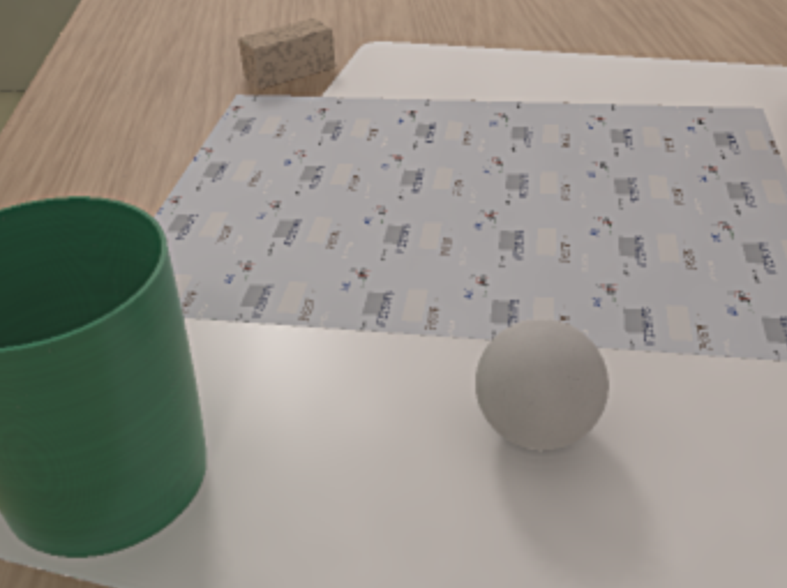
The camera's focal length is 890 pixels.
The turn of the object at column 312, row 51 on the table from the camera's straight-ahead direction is 60 degrees.
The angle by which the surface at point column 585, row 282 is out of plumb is 90 degrees.
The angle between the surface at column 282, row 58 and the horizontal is 90 degrees.
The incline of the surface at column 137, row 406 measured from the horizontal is 89 degrees.
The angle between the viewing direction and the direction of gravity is 53 degrees.
